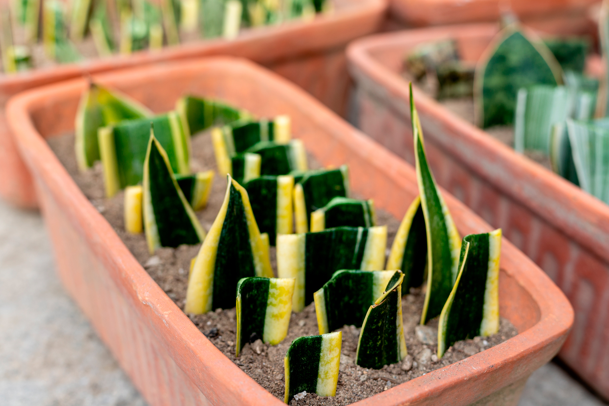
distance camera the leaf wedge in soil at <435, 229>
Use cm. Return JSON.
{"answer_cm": 55.4}
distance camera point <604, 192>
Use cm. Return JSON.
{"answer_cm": 66.3}
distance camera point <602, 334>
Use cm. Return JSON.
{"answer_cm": 64.1}
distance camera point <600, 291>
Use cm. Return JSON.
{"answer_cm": 63.6}
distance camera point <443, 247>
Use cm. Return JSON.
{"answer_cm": 55.9}
